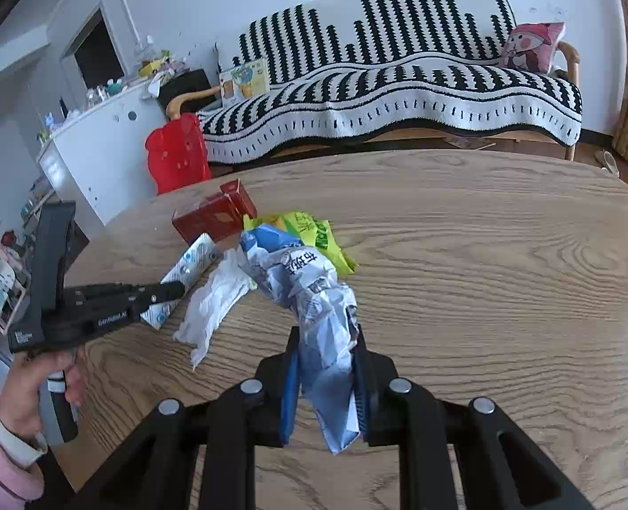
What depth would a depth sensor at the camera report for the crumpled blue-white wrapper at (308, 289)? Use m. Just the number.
0.10
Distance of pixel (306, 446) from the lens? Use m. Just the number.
0.13
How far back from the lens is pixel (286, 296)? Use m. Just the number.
0.11
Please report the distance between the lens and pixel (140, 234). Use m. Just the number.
0.43
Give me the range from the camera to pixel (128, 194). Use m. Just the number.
1.23
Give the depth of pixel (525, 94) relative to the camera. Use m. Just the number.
0.54
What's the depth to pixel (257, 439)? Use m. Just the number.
0.06
